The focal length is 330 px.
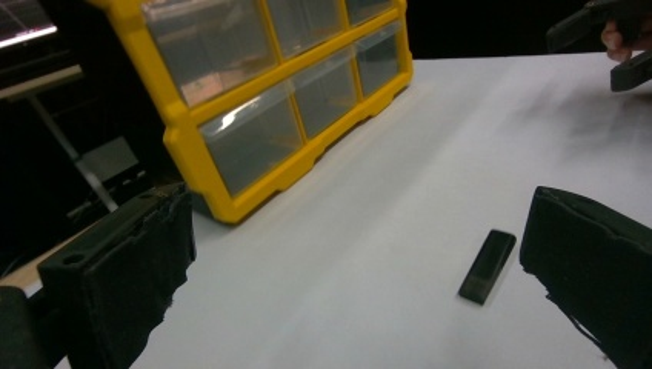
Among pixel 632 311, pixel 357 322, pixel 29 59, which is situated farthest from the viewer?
pixel 29 59

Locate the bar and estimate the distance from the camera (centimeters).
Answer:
[486,266], 22.2 centimeters

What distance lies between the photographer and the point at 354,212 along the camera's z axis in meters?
0.312

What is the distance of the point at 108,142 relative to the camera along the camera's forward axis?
4.897 feet

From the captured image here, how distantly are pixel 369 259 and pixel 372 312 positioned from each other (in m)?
0.048

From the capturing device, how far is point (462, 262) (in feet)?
0.781

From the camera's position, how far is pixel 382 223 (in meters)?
0.290

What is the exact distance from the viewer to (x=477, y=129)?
38.6 centimetres

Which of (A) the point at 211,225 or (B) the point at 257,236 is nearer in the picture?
(B) the point at 257,236

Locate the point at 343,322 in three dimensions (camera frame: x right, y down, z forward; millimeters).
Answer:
(11, 90, 220)

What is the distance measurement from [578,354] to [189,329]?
0.793 ft

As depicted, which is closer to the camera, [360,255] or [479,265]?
[479,265]

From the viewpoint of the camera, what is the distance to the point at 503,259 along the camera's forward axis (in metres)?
0.226

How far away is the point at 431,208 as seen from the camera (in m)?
0.292

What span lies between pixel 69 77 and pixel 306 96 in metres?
1.009

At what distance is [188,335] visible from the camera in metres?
0.237

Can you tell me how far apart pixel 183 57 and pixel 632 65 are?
1.174ft

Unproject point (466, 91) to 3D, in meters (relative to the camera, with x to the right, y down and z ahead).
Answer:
(0.203, -0.135, 0.480)
